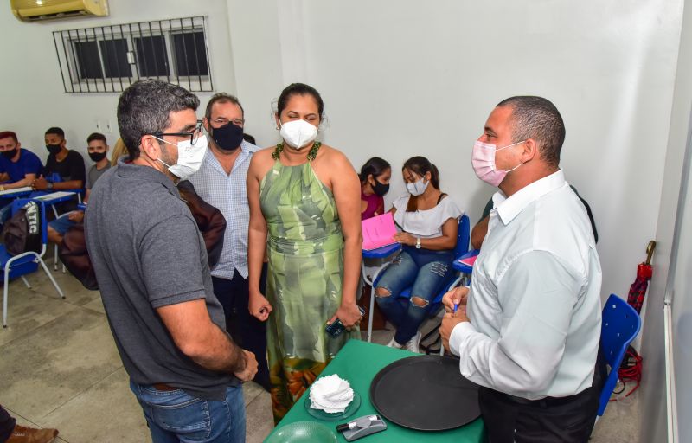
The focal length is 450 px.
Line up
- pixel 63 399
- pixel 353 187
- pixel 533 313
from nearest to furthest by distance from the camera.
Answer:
pixel 533 313 → pixel 353 187 → pixel 63 399

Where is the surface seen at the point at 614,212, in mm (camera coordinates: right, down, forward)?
(1725, -58, 2859)

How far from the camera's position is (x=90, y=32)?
16.0 ft

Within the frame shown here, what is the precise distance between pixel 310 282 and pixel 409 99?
1.91m

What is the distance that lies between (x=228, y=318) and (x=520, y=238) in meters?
1.90

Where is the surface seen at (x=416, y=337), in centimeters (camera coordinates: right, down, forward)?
(49, 81, 309)

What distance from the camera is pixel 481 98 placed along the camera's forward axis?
10.2 feet

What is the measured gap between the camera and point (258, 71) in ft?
11.8

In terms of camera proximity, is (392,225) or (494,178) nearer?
(494,178)

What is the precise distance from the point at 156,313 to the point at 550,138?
118 centimetres

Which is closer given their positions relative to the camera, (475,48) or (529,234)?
(529,234)

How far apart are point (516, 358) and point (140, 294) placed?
3.18 ft

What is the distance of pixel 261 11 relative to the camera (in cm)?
346

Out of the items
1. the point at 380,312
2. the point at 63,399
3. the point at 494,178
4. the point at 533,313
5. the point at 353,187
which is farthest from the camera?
the point at 380,312

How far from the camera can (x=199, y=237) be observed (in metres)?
1.23

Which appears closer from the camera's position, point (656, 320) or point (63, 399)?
point (656, 320)

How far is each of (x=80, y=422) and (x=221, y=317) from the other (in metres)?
1.89

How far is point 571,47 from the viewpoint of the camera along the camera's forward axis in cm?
277

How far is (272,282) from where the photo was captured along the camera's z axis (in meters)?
2.11

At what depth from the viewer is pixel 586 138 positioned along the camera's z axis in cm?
284

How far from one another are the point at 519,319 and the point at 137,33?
488 cm

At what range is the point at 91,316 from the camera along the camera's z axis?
3.82 m

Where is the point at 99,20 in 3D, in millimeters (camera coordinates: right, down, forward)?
(-2620, -2134, 4723)
